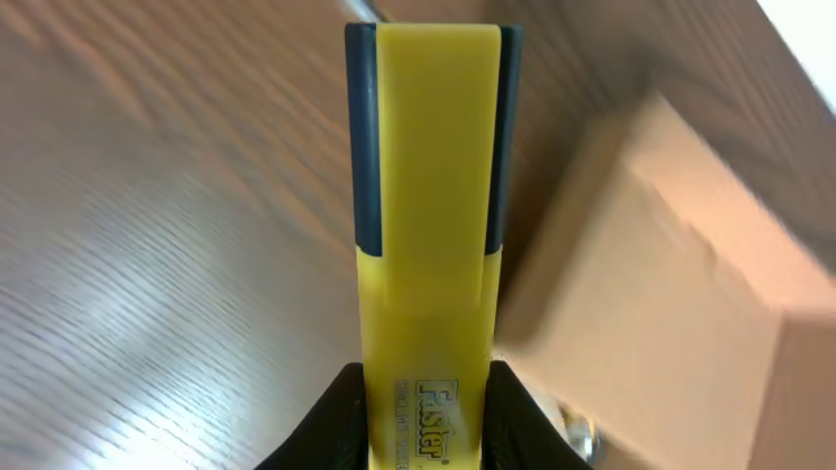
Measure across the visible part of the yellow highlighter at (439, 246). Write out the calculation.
Physical size ≈ 2.4 cm
Opposite edges: (357, 246), (500, 246)
Size in pixels = 500 - 357 = 143 px
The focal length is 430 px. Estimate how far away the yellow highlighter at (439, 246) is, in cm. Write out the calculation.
Depth = focal length * physical size / size in pixels = 430 * 2.4 / 143 = 7.2 cm
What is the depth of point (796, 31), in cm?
32.4
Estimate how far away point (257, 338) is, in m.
0.257
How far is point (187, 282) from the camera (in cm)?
24.3
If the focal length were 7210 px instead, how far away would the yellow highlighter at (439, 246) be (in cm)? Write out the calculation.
Depth = focal length * physical size / size in pixels = 7210 * 2.4 / 143 = 121.0 cm
